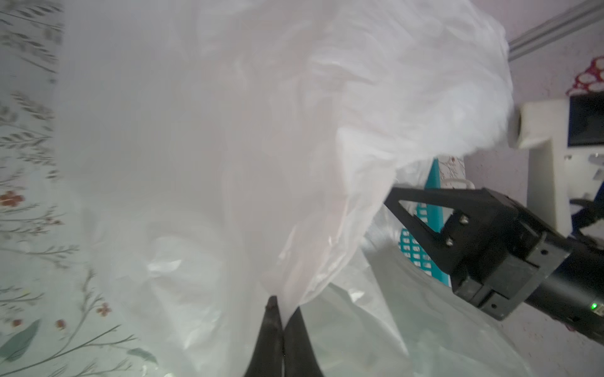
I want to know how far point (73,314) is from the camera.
It's roughly 0.201 m from the lens.

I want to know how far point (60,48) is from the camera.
It's roughly 0.215 m from the lens.

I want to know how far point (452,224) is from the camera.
It's roughly 0.173 m from the lens.

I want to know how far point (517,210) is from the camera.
It's roughly 0.156 m from the lens.

